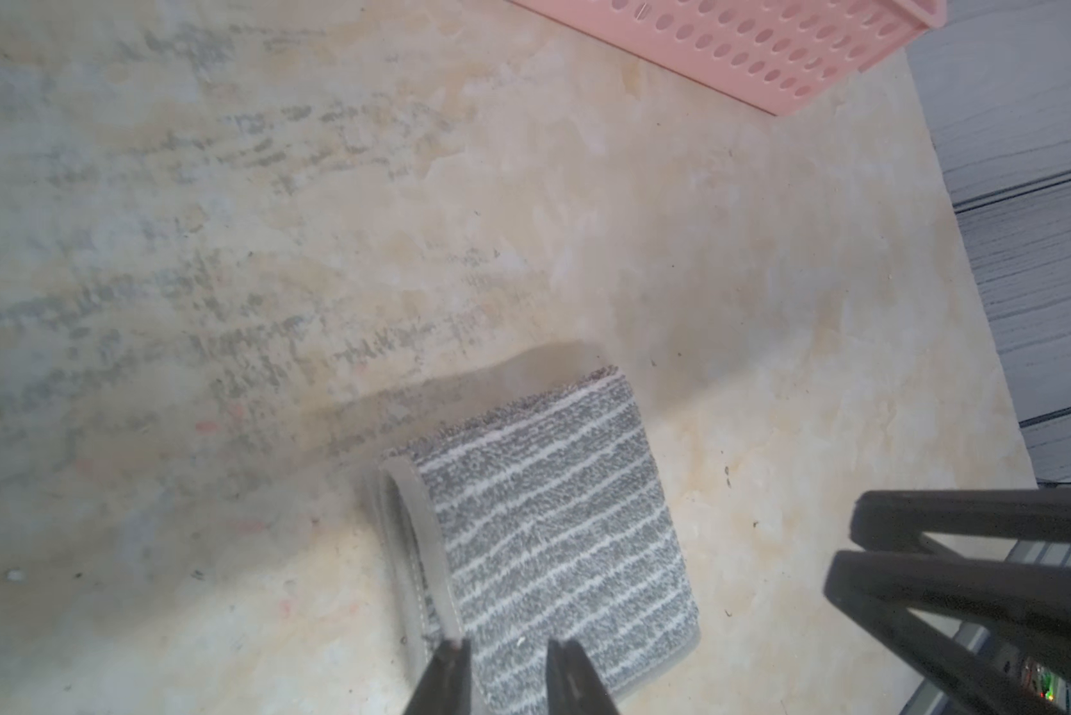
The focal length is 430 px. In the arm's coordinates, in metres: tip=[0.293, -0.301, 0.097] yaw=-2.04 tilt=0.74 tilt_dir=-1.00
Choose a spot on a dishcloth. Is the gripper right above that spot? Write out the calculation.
Dishcloth: pixel (531, 540)
Where the gripper would land: (420, 583)
Offset right in the picture ≈ 0.040 m
Offset up in the picture ≈ 0.011 m
Picture right, in the arm's axes = (cos(yaw), sin(yaw)) = (cos(-2.04), sin(-2.04)) = (-0.452, -0.892)
Picture up, in the arm's axes = (-sin(yaw), cos(yaw)) = (0.892, -0.452)
Move = offset right · picture right + offset up · picture up = 0.040 · (-0.452, -0.892) + 0.011 · (0.892, -0.452) = (-0.008, -0.041) m
New position = tip + move = (0.293, -0.301) + (-0.008, -0.041) = (0.285, -0.342) m
Length of the move = √((-0.008)² + (-0.041)²) = 0.042 m
Lined up (within 0.02 m)? 0.042 ≥ 0.02, so no
